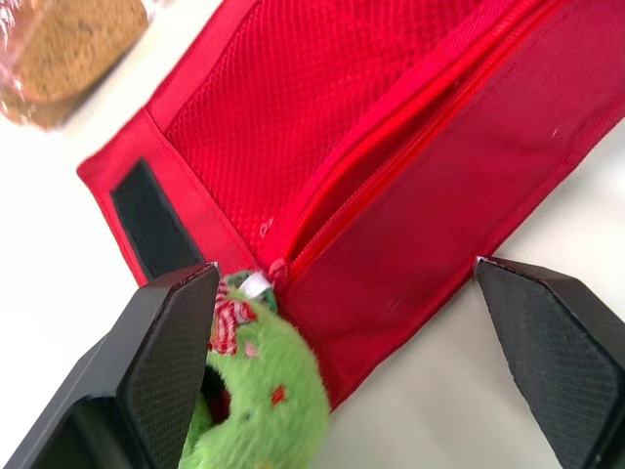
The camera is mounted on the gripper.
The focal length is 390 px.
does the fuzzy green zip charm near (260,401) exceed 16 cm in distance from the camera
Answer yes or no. No
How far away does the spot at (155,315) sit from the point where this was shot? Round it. 7 cm
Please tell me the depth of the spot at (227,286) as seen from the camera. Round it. 10 cm
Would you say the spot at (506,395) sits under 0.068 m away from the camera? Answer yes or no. No
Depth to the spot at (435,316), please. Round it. 10 cm
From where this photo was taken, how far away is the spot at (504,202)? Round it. 10 cm
